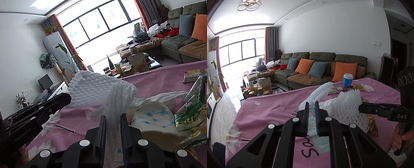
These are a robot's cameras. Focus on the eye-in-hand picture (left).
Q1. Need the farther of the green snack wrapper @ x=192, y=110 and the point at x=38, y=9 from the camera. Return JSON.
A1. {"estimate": "point at x=38, y=9"}

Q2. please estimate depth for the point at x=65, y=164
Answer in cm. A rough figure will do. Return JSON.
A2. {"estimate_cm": 6}

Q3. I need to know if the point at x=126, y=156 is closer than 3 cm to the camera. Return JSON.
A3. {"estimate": false}

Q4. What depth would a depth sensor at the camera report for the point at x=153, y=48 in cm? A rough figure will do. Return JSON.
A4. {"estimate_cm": 212}

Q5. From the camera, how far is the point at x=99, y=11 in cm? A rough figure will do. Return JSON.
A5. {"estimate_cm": 422}

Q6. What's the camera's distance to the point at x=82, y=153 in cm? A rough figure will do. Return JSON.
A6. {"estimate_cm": 7}

